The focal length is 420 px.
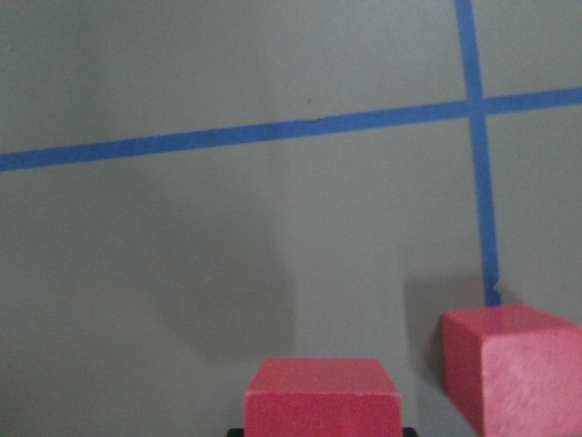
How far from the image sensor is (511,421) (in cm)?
19.9

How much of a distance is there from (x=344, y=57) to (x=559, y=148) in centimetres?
14.1

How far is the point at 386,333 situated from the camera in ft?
0.83

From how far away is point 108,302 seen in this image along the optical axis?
25.0 centimetres

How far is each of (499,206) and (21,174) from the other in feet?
0.94

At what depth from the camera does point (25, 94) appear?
24.8cm

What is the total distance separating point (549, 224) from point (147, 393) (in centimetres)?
26.1

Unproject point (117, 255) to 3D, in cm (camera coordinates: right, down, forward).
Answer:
(-10.3, 2.1, 25.0)

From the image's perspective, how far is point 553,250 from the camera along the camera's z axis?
0.835 ft

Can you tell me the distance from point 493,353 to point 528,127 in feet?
0.46

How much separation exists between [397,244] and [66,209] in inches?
7.78

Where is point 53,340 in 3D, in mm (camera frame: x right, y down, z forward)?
(-141, 71, 250)

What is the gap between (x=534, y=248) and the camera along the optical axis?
25.4 centimetres

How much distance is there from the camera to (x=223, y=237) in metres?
0.25

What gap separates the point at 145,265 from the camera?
0.821 ft

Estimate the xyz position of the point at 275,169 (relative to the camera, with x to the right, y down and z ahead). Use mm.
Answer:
(-9, -30, 252)

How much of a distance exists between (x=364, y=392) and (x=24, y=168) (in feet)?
0.75

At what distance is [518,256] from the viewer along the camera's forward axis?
254 millimetres
